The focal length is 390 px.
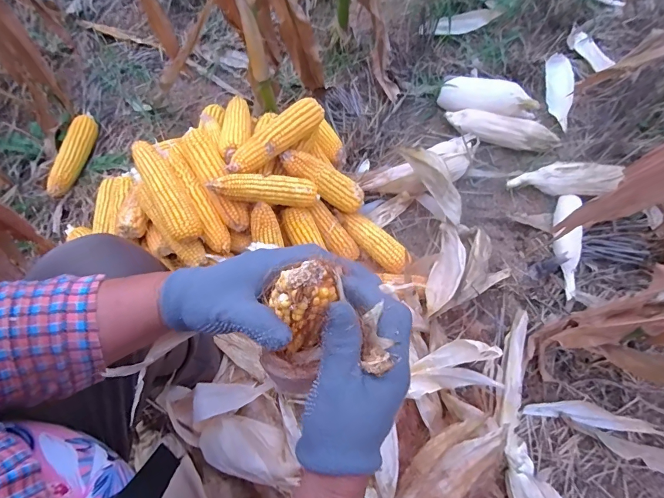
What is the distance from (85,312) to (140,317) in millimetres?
39

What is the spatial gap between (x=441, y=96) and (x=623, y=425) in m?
0.794

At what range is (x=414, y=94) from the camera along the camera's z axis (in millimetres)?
1025

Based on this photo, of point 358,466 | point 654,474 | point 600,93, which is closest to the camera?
point 358,466

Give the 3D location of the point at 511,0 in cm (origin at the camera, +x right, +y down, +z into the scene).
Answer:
(50.6, -70.1, 109.6)

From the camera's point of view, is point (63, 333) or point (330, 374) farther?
point (63, 333)

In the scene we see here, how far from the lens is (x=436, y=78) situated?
1.035m

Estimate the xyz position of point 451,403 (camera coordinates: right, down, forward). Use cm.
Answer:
(19.5, 25.2, 63.5)

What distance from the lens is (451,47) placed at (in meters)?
1.065

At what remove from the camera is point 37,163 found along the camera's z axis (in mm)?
948

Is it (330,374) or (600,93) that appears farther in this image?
(600,93)

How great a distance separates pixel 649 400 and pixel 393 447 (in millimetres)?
521

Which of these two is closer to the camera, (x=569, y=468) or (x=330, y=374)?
(x=330, y=374)

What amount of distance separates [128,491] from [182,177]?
529 mm

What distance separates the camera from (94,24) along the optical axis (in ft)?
3.680

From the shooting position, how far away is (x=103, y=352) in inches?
11.88

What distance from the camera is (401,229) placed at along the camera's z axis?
87.4 centimetres

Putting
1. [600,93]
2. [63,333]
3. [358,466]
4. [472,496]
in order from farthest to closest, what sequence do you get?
1. [600,93]
2. [472,496]
3. [63,333]
4. [358,466]

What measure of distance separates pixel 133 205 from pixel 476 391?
734 mm

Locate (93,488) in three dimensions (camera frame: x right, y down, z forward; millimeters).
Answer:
(-190, 190, 304)

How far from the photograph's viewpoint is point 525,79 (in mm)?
1017

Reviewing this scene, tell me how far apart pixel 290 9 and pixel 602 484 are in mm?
1039

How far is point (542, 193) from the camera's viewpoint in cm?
92.0
